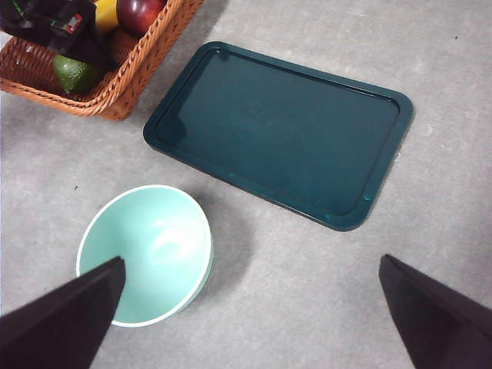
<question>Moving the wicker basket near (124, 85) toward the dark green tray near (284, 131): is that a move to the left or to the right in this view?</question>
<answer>right</answer>
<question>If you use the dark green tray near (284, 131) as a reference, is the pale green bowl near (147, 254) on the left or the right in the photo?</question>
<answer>left</answer>
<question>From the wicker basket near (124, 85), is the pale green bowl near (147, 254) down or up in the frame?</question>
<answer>down</answer>
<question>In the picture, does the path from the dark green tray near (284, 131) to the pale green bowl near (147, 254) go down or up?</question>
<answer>down</answer>
